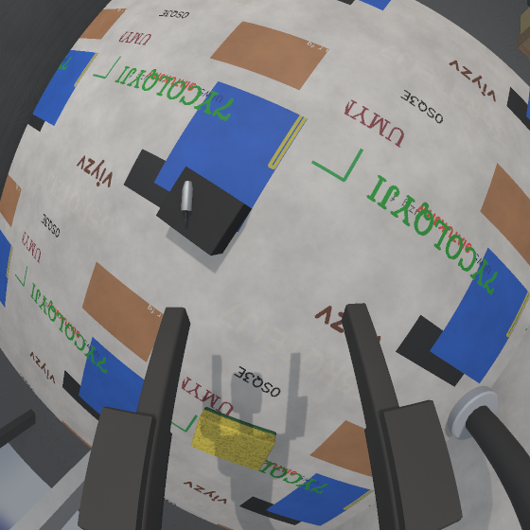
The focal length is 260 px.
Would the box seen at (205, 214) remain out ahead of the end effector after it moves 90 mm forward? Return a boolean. True
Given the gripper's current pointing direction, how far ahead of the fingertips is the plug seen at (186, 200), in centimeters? 14.4
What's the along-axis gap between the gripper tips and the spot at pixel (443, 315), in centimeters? 8.5
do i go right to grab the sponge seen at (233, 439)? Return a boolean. False
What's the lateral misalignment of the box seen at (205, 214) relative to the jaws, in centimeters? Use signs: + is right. -5.5
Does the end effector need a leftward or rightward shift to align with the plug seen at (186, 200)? left
